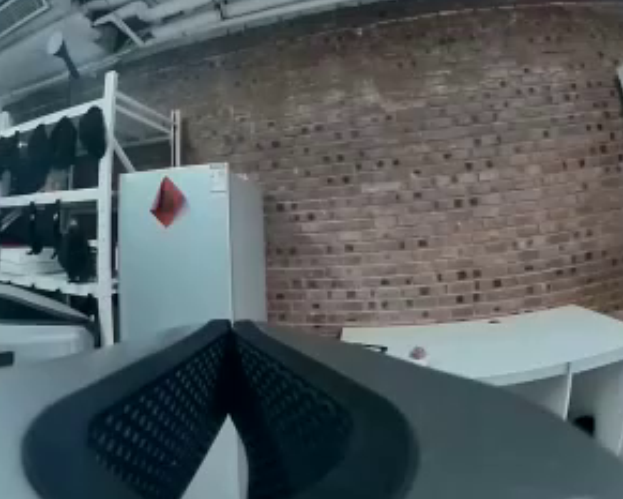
Operator: From where the camera is, is the desk at (499, 350) the more distant one compared to the point at (260, 191)? Answer yes or no.
Robot: no
Operator: Tell me how far into the scene the point at (538, 123) sits, measured from the camera. Use m.
Robot: 1.51 m
Operator: How much distance separates the camera from the point at (347, 52), in m?
Robot: 1.57 m
Operator: When you look at this picture and think about how far things are from the camera, which would you say is nearer, the point at (230, 234) or the point at (380, 39)?
Robot: the point at (230, 234)
Operator: What's the camera's distance to the point at (84, 219), in m?
Robot: 1.21 m
Operator: How far off is the point at (110, 238) from whoever took this picture, in m?
Robot: 1.15 m
